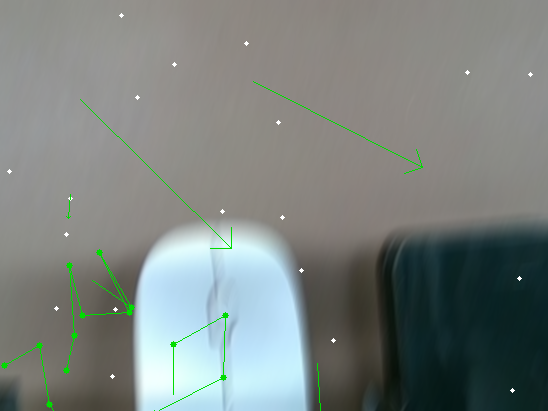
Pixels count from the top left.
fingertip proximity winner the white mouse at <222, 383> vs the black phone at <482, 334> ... The white mouse
